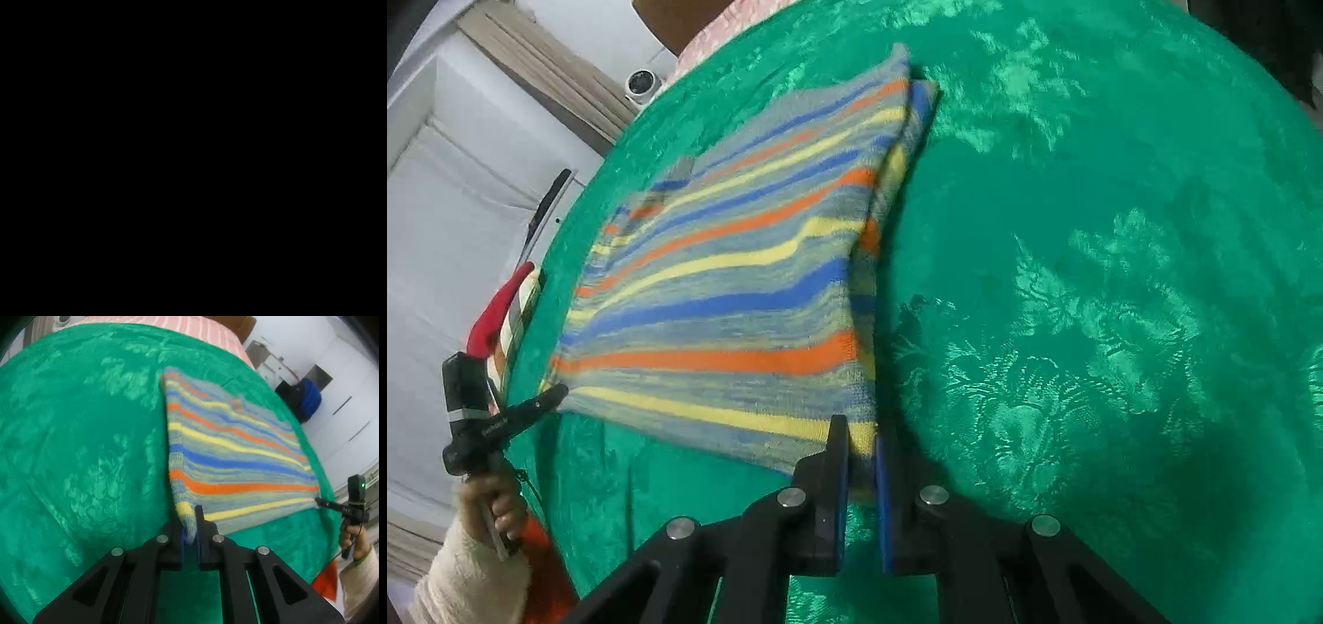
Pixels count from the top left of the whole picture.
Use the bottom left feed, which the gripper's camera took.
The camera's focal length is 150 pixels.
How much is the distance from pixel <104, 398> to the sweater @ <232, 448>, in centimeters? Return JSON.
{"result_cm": 18.5}

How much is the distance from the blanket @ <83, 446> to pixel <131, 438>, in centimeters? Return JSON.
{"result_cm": 5.6}

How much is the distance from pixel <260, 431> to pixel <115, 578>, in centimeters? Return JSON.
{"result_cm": 26.7}

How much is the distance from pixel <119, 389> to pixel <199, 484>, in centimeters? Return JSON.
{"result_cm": 18.3}

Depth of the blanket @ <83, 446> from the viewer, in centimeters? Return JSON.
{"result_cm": 12.2}

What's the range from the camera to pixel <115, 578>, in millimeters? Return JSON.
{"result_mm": 44}

